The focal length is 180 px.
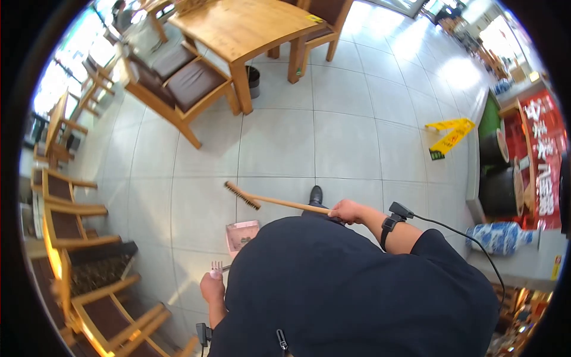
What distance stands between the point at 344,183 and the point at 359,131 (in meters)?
0.534

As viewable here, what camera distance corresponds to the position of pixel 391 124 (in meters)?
1.597

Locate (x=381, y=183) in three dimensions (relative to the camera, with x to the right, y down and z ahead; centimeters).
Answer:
(77.0, -7.5, 152.6)

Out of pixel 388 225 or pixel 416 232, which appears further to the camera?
pixel 388 225

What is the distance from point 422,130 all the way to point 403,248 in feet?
6.478

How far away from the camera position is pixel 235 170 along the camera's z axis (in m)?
1.377

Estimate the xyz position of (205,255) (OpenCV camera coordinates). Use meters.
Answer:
(-0.699, 0.491, 1.224)

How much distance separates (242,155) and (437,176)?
6.588 ft

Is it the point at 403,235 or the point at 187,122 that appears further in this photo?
the point at 187,122

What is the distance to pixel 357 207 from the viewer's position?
49.5cm

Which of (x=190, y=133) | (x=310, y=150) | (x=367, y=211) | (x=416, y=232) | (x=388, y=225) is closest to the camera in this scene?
(x=416, y=232)

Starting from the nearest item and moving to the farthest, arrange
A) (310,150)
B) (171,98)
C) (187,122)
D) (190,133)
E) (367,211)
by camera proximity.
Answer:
(367,211), (171,98), (187,122), (190,133), (310,150)

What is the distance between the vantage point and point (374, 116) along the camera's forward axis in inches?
62.40

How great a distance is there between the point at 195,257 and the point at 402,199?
1.909 metres

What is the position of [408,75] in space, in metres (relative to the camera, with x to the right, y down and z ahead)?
(1.494, -1.554, 1.722)

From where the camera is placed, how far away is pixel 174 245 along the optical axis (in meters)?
1.243

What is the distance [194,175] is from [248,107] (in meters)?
0.712

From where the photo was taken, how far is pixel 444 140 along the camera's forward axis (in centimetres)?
144.1

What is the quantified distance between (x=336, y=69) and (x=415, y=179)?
4.665ft

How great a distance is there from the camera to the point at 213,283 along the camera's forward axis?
1.554 ft

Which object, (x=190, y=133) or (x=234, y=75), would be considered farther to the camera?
(x=190, y=133)

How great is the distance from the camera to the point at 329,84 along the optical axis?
1545mm

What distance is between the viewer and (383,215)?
1.472ft
